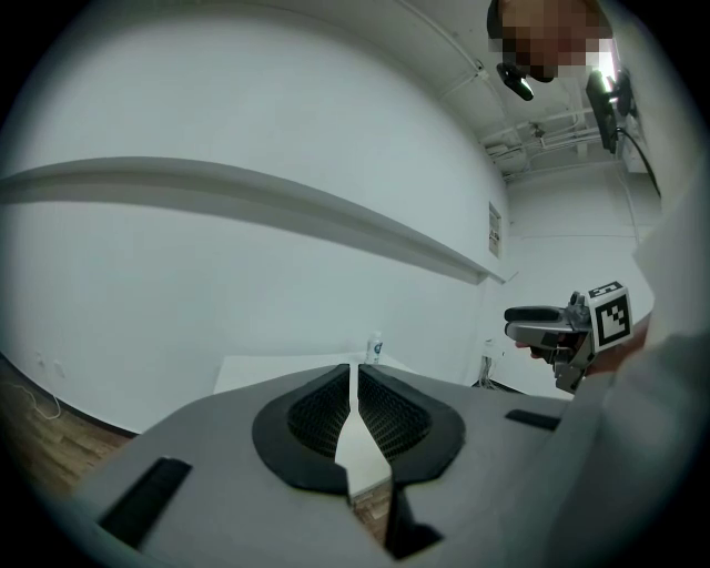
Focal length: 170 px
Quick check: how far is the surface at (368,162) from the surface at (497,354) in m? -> Best guess: 2.43 m.
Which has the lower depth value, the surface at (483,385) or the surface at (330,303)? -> The surface at (330,303) is in front.
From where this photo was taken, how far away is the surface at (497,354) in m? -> Its depth is about 1.64 m.
